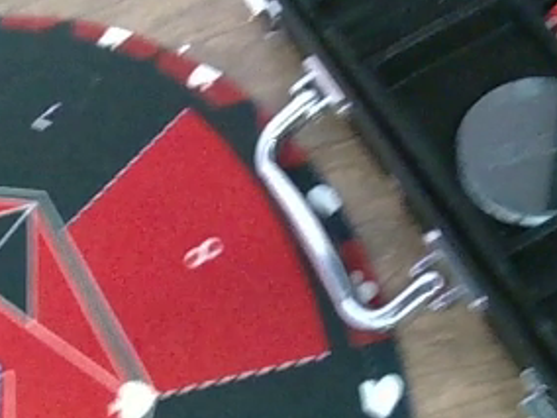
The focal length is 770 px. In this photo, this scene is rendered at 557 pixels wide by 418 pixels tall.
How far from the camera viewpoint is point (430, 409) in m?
0.271

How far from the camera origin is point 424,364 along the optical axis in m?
0.278

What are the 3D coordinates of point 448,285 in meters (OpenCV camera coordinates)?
(0.058, 0.026, 0.267)

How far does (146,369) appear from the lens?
0.297 m

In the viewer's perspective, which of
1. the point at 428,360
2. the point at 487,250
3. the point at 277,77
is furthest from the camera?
the point at 277,77

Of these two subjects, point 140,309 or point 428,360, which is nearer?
point 428,360

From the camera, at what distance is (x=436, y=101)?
1.050 feet

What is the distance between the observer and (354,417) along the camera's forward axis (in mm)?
273

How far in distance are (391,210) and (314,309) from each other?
0.051 metres

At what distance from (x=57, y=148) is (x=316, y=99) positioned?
5.10 inches

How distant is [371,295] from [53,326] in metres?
0.130

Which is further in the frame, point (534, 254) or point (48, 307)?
point (48, 307)

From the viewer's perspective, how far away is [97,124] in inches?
14.18

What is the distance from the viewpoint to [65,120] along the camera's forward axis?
1.200ft

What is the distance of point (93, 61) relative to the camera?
1.249 feet

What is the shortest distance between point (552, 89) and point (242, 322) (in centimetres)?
15.2

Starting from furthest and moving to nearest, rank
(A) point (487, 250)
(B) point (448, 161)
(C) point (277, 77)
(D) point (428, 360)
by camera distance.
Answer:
(C) point (277, 77), (B) point (448, 161), (D) point (428, 360), (A) point (487, 250)

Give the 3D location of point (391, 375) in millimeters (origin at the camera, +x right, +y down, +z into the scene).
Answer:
(40, 59, 277)

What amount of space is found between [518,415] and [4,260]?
22.0 cm

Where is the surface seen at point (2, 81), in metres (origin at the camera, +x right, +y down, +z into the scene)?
(-0.142, -0.066, 0.388)

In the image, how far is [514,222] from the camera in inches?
11.03

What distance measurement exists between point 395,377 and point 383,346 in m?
0.012

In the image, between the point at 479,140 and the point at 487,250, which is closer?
the point at 487,250
